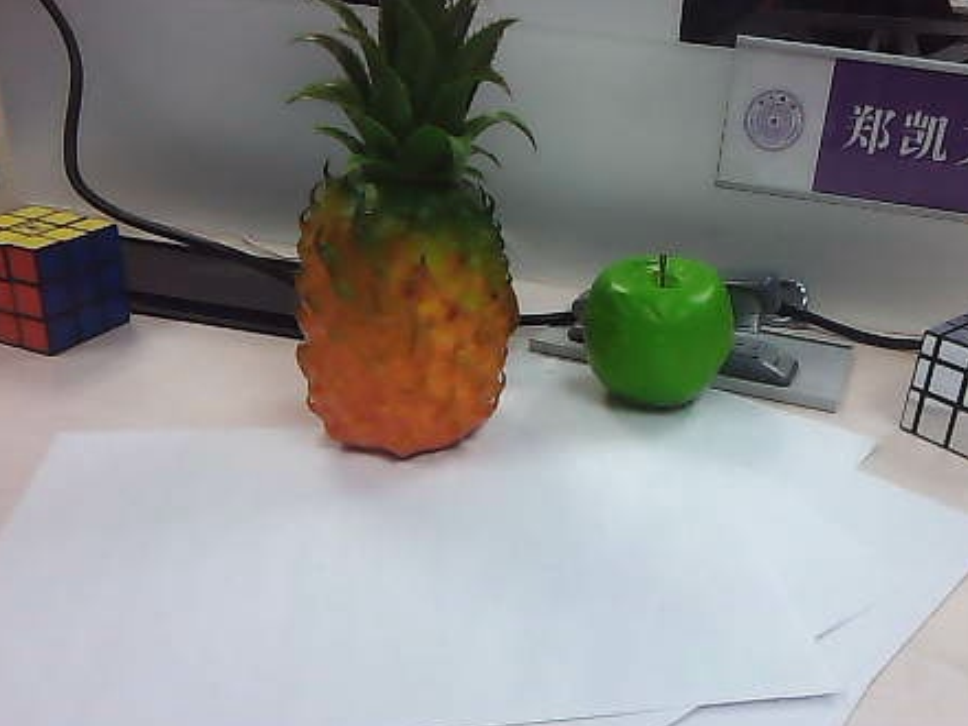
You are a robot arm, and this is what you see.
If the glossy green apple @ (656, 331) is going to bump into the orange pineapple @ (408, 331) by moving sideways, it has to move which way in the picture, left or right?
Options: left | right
left
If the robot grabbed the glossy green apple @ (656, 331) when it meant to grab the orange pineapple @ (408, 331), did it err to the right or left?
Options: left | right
right
